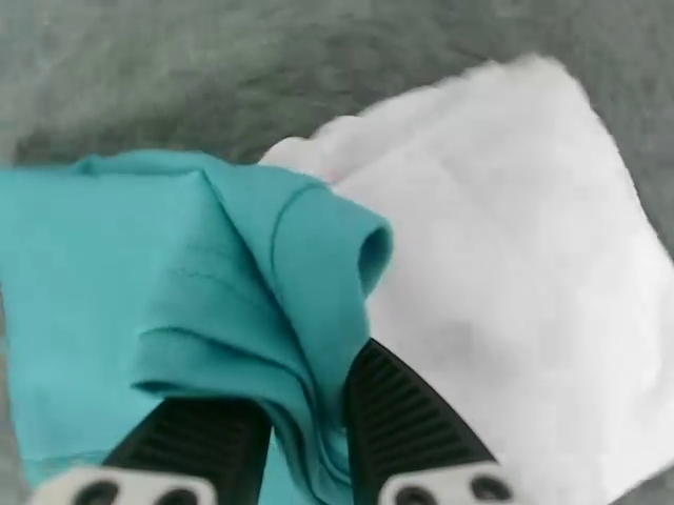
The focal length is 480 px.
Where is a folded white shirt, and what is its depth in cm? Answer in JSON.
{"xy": [495, 242], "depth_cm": 17.8}
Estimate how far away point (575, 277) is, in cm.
17.7
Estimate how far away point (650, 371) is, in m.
0.18
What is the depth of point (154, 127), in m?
0.18
